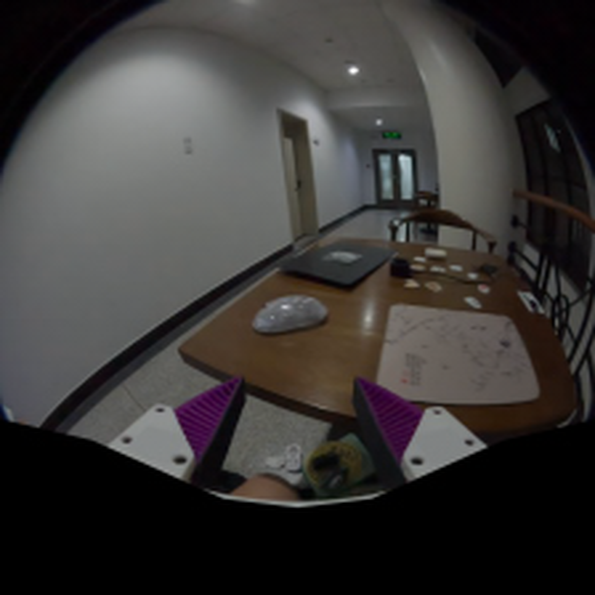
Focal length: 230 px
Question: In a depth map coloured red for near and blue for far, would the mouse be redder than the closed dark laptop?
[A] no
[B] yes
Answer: [B] yes

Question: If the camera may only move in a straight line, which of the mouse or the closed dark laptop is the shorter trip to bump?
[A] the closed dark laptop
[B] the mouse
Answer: [B] the mouse

